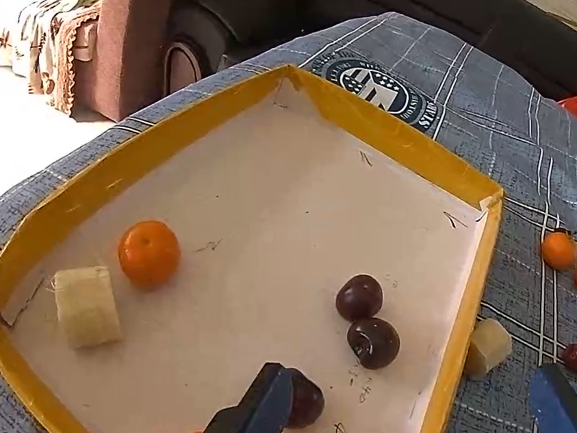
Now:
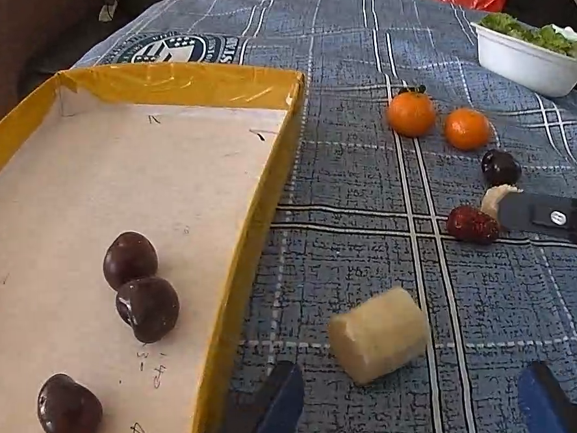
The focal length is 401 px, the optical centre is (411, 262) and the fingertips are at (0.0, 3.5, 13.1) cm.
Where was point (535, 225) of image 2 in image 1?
out of view
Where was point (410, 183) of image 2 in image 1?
[545, 308]
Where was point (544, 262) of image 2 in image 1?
out of view
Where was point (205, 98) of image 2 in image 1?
[413, 163]
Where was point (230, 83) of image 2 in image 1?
[442, 165]
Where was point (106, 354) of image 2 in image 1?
[321, 359]
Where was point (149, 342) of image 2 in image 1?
[365, 367]
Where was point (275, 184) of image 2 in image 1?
[478, 284]
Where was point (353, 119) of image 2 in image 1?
[517, 235]
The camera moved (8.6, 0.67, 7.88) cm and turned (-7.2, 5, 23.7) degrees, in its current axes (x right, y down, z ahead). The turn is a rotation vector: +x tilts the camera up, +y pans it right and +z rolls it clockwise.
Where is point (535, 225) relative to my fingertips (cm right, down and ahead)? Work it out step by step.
Match in image 1: out of view, so can't triangulate
Depth ≈ 17.7 cm
Right of the camera ≈ 5.7 cm
Down from the camera ≈ -1.7 cm
Offset = (right, down, depth) − fingertips = (5.7, -1.7, 17.7) − (0.0, 3.5, 13.1) = (5.7, -5.2, 4.6) cm
If I closed now, would that point be between the fingertips? no
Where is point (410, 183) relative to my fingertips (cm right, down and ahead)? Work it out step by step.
Match in image 1: (545, 308)
Lens distortion: too large to triangulate
Depth ≈ 25.9 cm
Right of the camera = (x − centre x) × depth / focal length = (410 − 411) × 25.9 / 401 = -0.1 cm
Down from the camera = (y − centre y) × depth / focal length = (183 − 262) × 25.9 / 401 = -5.1 cm
Offset = (right, down, depth) − fingertips = (-0.1, -5.1, 25.9) − (0.0, 3.5, 13.1) = (-0.1, -8.6, 12.8) cm
If I closed now, would that point be between the fingertips? no
